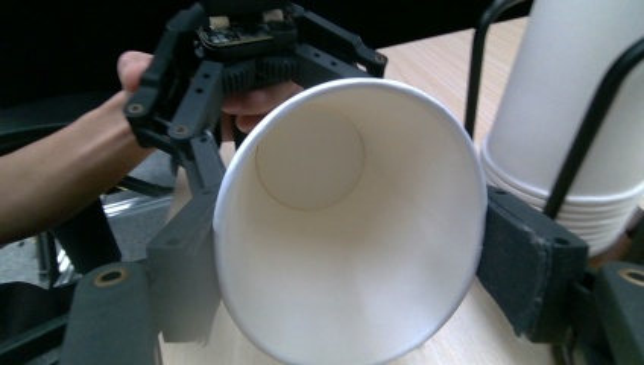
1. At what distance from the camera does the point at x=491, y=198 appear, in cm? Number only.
8.7
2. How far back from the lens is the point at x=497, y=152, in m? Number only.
0.170
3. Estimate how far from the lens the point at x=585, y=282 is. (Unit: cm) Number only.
6.8
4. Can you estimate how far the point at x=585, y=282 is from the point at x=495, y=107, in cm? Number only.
29.0
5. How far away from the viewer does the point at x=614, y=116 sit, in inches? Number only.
5.0
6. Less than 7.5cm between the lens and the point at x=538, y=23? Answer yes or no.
No
